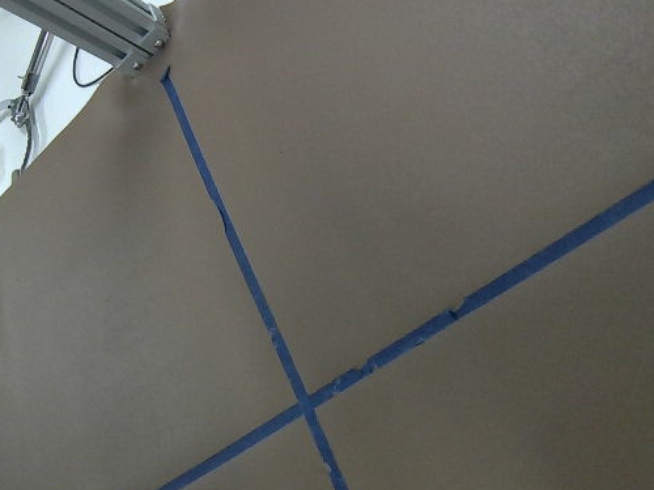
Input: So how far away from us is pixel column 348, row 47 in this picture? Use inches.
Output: 18.5
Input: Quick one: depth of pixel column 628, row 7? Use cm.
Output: 36.8
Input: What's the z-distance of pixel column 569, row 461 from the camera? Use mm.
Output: 345
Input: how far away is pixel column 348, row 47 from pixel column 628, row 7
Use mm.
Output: 194
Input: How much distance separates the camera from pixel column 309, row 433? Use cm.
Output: 43.3
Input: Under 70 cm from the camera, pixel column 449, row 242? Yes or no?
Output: Yes
